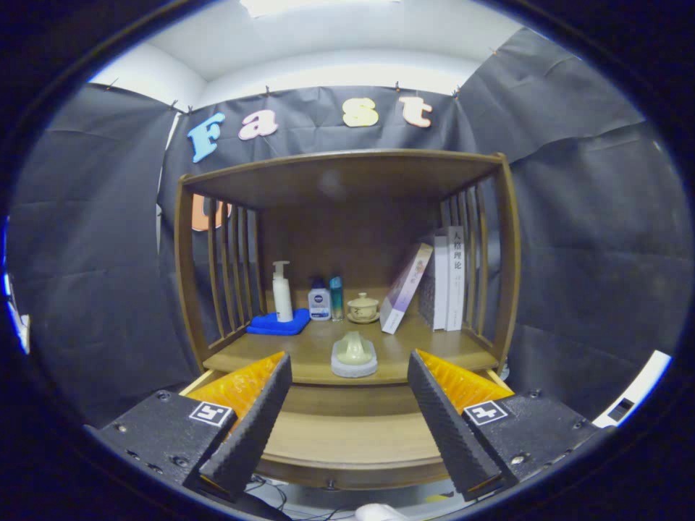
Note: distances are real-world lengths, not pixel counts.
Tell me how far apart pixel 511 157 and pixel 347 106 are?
2.754 feet

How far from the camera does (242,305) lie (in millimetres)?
538

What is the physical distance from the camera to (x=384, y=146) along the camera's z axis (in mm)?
965

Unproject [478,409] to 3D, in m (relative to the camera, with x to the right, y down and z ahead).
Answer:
(0.050, 0.066, 0.059)

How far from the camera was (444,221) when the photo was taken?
0.57 m

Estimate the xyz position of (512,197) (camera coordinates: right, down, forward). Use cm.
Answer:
(25.2, -11.2, 27.9)

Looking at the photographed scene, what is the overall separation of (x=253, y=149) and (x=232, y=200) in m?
0.69

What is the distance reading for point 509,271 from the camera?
0.30 metres

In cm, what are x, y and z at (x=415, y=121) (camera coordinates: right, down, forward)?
(33.6, -80.5, 93.7)

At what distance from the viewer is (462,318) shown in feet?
1.51

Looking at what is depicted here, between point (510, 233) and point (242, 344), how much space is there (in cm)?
56.6

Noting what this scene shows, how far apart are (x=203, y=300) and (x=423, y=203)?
1.08 meters

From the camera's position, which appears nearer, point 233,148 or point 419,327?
point 419,327

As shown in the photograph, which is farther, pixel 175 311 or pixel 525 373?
pixel 175 311

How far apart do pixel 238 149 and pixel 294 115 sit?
1.144ft

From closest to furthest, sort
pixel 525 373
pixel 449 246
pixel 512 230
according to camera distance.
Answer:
pixel 512 230, pixel 449 246, pixel 525 373

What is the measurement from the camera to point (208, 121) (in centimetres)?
93.5

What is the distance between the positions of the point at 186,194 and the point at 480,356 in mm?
632

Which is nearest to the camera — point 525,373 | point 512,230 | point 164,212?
point 512,230

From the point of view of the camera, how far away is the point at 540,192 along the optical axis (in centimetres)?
60.7

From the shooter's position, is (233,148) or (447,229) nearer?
(447,229)

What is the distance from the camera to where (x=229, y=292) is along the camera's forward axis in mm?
505

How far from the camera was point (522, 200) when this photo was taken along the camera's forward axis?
2.360 feet
